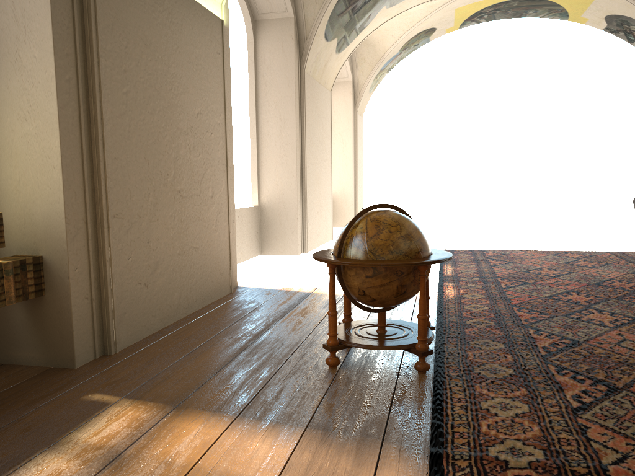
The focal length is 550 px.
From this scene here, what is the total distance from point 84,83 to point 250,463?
3.73 meters

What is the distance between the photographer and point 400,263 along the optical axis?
4479 millimetres

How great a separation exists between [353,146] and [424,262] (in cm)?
1604

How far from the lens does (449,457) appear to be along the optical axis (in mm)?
3211

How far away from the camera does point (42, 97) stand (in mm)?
4719

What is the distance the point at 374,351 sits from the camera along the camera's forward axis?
5.36 metres

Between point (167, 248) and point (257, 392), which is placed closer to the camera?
point (257, 392)

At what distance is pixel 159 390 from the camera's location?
4.41 meters

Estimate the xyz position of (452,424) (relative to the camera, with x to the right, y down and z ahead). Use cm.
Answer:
(90, 117, 365)

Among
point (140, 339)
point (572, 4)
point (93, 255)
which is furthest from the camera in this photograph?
point (572, 4)

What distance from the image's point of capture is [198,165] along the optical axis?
7.19 meters

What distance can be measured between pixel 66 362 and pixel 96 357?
0.31 m

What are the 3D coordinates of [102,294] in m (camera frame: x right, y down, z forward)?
(-2.07, 0.43, 5.28)

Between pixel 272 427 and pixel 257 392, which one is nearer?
pixel 272 427

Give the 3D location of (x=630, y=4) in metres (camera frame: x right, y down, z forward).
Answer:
(9.40, -7.37, 16.53)

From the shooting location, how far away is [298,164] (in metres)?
12.5

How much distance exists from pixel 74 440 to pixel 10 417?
2.37 ft

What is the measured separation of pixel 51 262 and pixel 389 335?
122 inches

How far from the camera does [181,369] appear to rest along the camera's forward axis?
4.90m

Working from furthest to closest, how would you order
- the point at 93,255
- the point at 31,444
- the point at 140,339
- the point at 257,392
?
1. the point at 140,339
2. the point at 93,255
3. the point at 257,392
4. the point at 31,444

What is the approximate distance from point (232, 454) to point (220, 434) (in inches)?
11.6

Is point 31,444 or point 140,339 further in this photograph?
point 140,339

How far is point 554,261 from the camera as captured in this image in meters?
10.9
